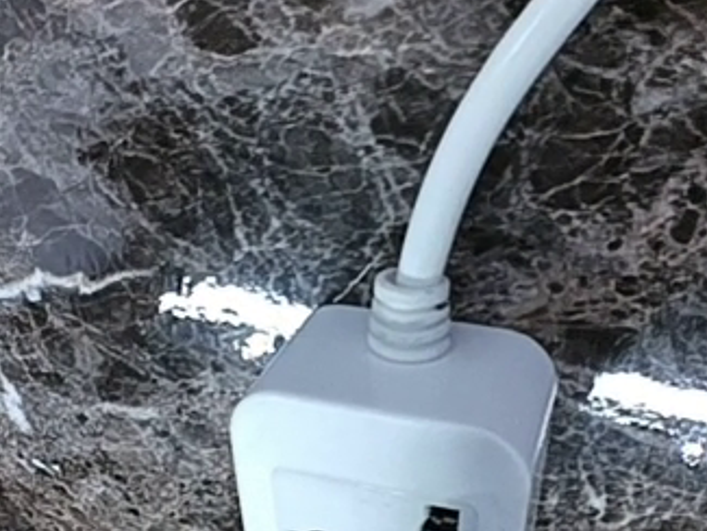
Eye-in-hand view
Prompt: What's the z-distance of the spot at (581, 392) from the camera, in millimeters? Leave out the unit.
Response: 127

Prompt: The spot at (153, 516) is it farther from camera than the spot at (366, 484)? Yes or no?
Response: yes

Prompt: how far between the spot at (153, 516) and the spot at (412, 320)
Answer in millimeters. Leave out the unit.
Response: 106

